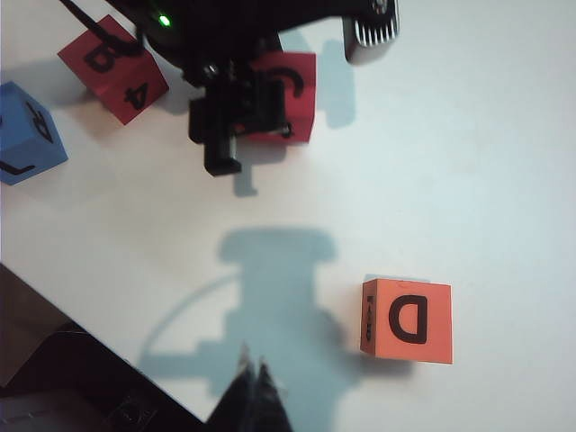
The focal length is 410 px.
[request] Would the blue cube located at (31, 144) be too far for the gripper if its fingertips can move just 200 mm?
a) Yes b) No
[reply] a) Yes
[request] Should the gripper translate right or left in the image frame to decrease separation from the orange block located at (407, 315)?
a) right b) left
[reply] a) right
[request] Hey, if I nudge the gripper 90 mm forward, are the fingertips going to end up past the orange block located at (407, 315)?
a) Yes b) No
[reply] b) No
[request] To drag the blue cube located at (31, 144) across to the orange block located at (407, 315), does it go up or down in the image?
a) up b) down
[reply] b) down
